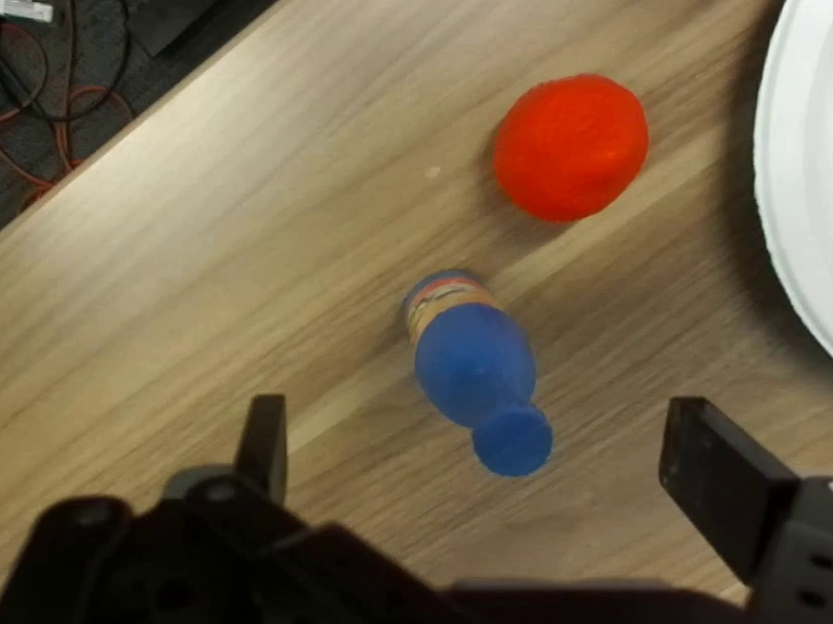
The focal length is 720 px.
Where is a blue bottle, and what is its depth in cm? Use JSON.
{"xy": [471, 351], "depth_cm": 18.6}
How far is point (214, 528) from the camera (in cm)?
10.7
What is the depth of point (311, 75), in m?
0.240
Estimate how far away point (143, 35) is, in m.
1.198
